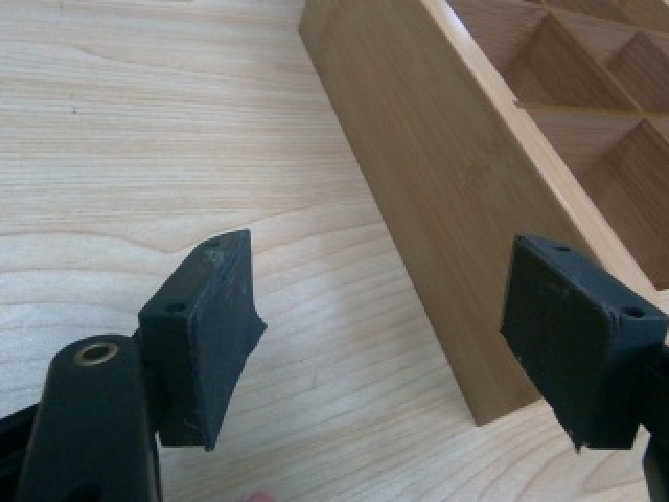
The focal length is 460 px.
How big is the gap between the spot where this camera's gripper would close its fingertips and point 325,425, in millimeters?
57

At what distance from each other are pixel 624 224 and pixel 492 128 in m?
0.085

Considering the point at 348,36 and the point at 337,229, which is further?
the point at 348,36

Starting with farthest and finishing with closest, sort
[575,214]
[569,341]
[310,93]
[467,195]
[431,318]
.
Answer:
[310,93], [431,318], [467,195], [575,214], [569,341]

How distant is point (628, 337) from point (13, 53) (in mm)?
233

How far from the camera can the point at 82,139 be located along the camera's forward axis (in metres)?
0.174

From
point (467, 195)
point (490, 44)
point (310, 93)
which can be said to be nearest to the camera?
point (467, 195)

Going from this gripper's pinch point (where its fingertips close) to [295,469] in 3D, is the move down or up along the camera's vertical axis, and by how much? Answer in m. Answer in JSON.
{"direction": "down", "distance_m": 0.056}

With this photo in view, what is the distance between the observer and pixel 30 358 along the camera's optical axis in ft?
0.419

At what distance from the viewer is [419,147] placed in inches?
6.80

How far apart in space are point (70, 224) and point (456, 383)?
146 millimetres

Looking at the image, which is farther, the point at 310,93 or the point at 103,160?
the point at 310,93

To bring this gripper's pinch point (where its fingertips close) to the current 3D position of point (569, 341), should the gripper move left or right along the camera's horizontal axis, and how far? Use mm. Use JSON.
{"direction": "right", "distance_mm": 30}

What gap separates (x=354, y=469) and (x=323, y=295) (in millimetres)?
59

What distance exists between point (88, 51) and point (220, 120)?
0.215 ft

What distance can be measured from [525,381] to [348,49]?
0.540ft

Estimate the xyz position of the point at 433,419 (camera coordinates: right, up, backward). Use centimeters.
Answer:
(3.4, -5.7, -15.4)

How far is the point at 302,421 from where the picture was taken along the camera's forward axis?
0.461 feet

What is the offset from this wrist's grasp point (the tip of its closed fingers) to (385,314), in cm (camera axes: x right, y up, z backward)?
(0.9, -1.7, -5.8)

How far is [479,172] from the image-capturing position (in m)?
0.147

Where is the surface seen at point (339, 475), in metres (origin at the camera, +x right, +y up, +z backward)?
(0.002, -0.067, -0.135)

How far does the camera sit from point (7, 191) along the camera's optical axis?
0.502 feet

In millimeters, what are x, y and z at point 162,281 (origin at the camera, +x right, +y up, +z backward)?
(-57, -10, -152)

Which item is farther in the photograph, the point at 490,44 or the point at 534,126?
the point at 490,44

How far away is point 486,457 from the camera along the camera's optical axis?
152mm

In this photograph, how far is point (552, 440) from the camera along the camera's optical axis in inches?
6.44

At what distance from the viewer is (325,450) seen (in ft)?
0.452
